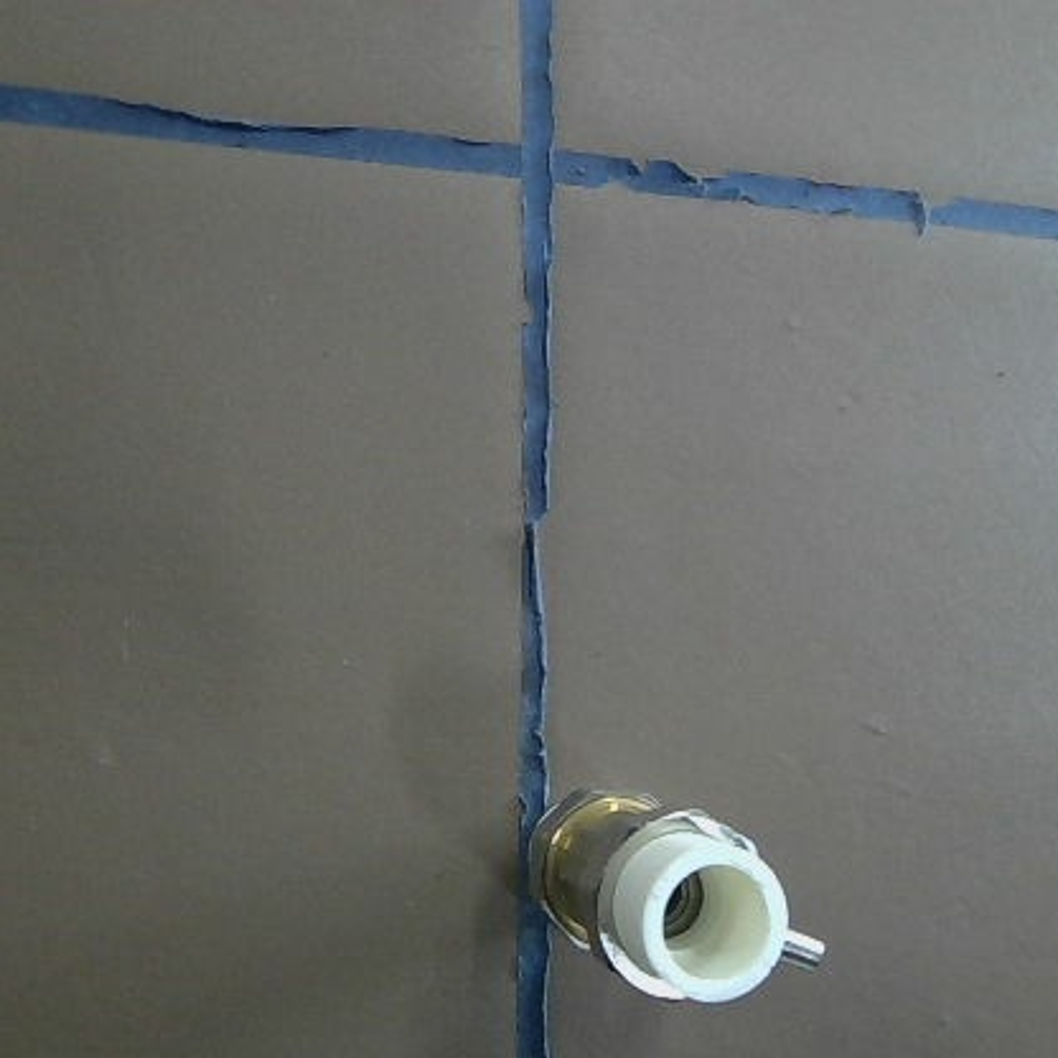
Input: Before I do anything, I need to know how wide the fitting is. [centimetres] Just the number.
Output: 3.9
Input: Give the depth of the fitting relative to the camera. [centimetres] Just the number.
Output: 25.6
